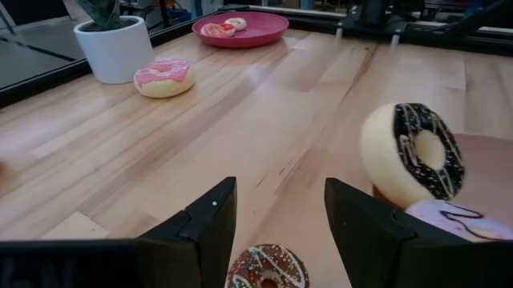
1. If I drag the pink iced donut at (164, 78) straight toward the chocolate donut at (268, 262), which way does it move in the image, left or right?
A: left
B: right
B
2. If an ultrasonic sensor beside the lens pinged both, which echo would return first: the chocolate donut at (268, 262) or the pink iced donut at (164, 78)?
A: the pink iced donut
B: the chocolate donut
B
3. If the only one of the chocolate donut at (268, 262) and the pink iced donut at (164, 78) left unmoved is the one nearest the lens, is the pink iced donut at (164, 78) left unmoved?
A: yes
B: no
B
